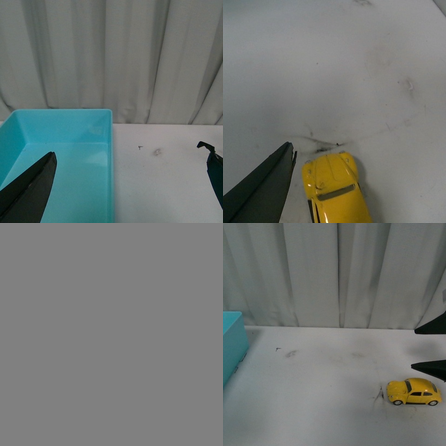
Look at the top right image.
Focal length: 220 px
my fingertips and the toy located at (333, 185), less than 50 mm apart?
No.
